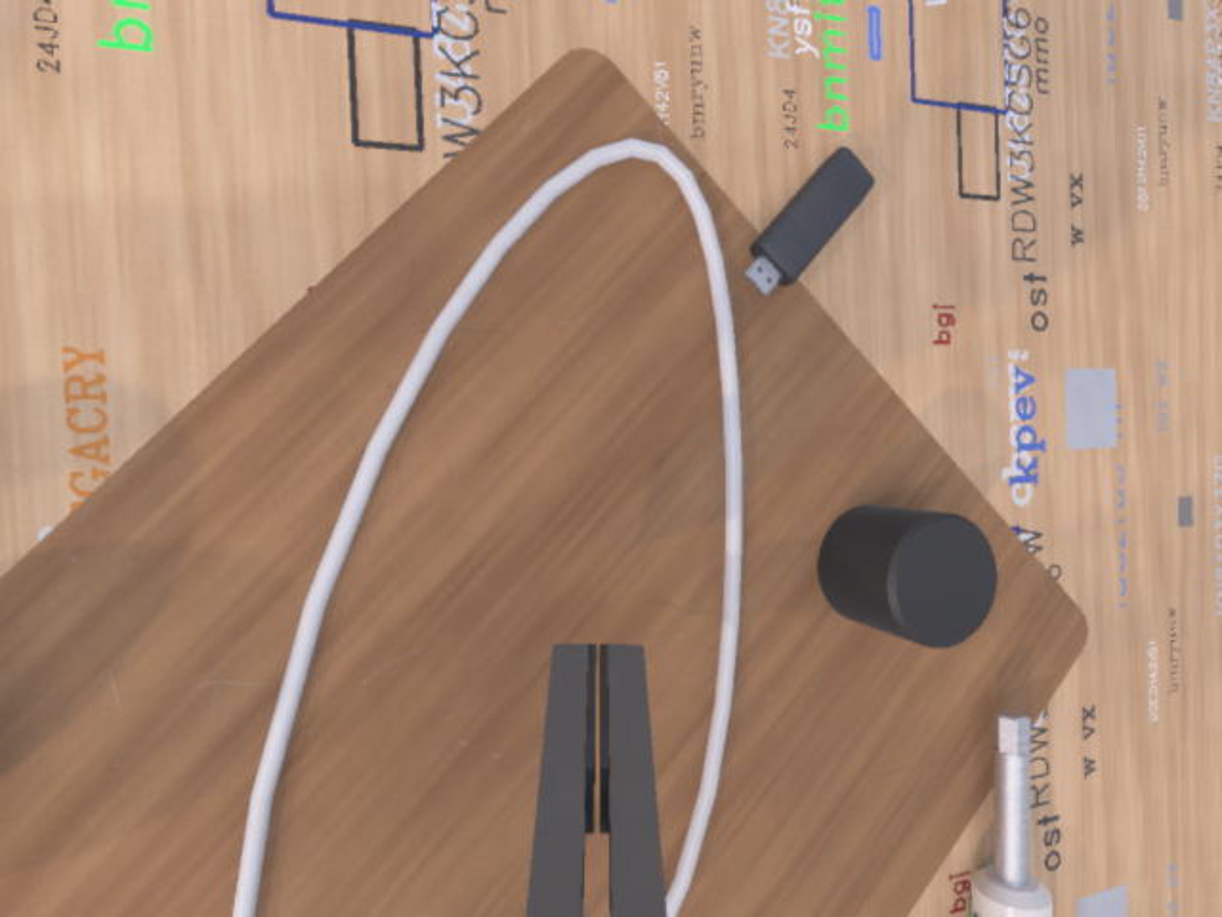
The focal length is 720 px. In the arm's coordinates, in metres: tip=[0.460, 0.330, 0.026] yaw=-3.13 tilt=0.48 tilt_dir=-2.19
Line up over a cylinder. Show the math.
Cylinder: pixel (909, 574)
Spot straight below the gripper: (560, 636)
Error right in the image ≈ 0.074 m
Error up in the image ≈ 0.016 m
Image right, in the arm's axes = (cos(yaw), sin(yaw)) = (cos(-3.13), sin(-3.13)) = (-1.000, -0.012)
Image up, in the arm's axes = (-sin(yaw), cos(yaw)) = (0.012, -1.000)
Move = error right × image right + error up × image up = 0.074 × (-1.000, -0.012) + 0.016 × (0.012, -1.000) = (-0.074, -0.017) m
Goal = tip + move = (0.460, 0.330) + (-0.074, -0.017) = (0.386, 0.313) m
Length of the move = √((-0.074)² + (-0.017)²) = 0.076 m
Lined up to begin with (within 0.02 m)? 0.076 ≥ 0.02, so no
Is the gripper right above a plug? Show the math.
Plug: pixel (808, 222)
Spot straight below the gripper: (560, 636)
Error right in the image ≈ 0.062 m
Error up in the image ≈ 0.102 m
Image right, in the arm's axes = (cos(yaw), sin(yaw)) = (cos(-3.13), sin(-3.13)) = (-1.000, -0.012)
Image up, in the arm's axes = (-sin(yaw), cos(yaw)) = (0.012, -1.000)
Move = error right × image right + error up × image up = 0.062 × (-1.000, -0.012) + 0.102 × (0.012, -1.000) = (-0.061, -0.103) m
Goal = tip + move = (0.460, 0.330) + (-0.061, -0.103) = (0.399, 0.227) m
Length of the move = √((-0.061)² + (-0.103)²) = 0.120 m
Lined up (within 0.02 m)? 0.120 ≥ 0.02, so no
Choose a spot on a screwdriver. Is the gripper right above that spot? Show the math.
Screwdriver: pixel (1011, 831)
Spot straight below the gripper: (560, 636)
Error right in the image ≈ 0.123 m
Error up in the image ≈ -0.059 m
Image right, in the arm's axes = (cos(yaw), sin(yaw)) = (cos(-3.13), sin(-3.13)) = (-1.000, -0.012)
Image up, in the arm's axes = (-sin(yaw), cos(yaw)) = (0.012, -1.000)
Move = error right × image right + error up × image up = 0.123 × (-1.000, -0.012) + (-0.059) × (0.012, -1.000) = (-0.124, 0.058) m
Goal = tip + move = (0.460, 0.330) + (-0.124, 0.058) = (0.336, 0.388) m
Length of the move = √((-0.124)² + 0.058²) = 0.137 m
Lined up (within 0.02 m)? 0.137 ≥ 0.02, so no
